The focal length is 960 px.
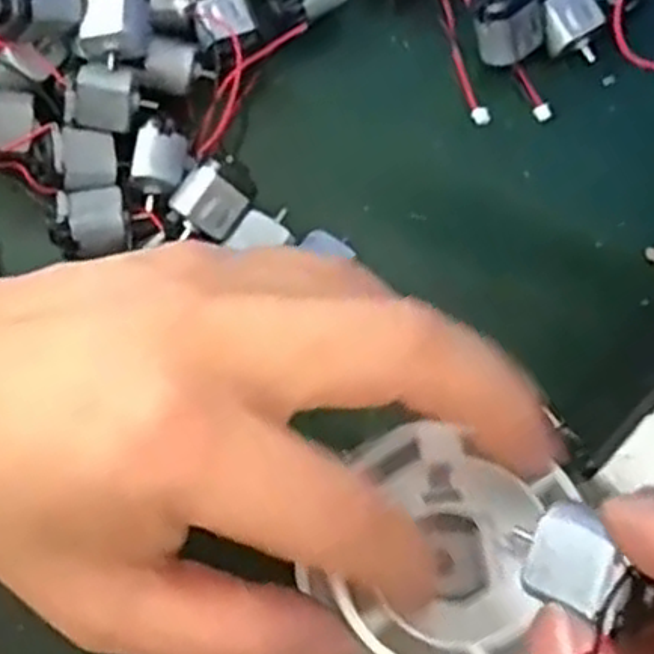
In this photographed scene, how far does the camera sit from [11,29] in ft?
0.899

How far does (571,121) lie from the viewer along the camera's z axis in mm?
316

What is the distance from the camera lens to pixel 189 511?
0.529ft

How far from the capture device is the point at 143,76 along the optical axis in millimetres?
293

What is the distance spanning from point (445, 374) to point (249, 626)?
0.208 feet

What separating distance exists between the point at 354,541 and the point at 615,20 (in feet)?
0.694

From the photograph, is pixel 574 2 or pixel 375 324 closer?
pixel 375 324

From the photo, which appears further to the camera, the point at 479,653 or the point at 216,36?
the point at 216,36

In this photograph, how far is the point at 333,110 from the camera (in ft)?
1.036

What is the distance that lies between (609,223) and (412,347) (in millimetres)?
164

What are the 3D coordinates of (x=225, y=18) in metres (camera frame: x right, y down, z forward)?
(-0.032, -0.095, 0.299)

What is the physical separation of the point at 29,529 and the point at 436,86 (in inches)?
8.06

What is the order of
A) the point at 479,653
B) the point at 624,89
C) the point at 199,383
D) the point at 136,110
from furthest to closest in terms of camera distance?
the point at 624,89, the point at 136,110, the point at 479,653, the point at 199,383

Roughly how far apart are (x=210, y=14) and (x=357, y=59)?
52 millimetres

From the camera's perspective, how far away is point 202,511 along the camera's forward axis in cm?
16.1

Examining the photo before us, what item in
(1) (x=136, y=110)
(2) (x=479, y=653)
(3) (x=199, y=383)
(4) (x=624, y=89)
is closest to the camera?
(3) (x=199, y=383)

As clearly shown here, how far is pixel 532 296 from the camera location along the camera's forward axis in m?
0.317

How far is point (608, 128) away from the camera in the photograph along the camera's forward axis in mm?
317

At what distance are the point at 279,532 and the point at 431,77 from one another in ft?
0.643

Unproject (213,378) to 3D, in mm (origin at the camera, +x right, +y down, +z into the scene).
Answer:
(-20, 9, 164)

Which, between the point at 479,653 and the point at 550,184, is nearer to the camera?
the point at 479,653

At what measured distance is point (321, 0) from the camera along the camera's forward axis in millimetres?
302

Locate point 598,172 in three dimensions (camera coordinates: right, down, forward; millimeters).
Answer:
(87, -49, 313)
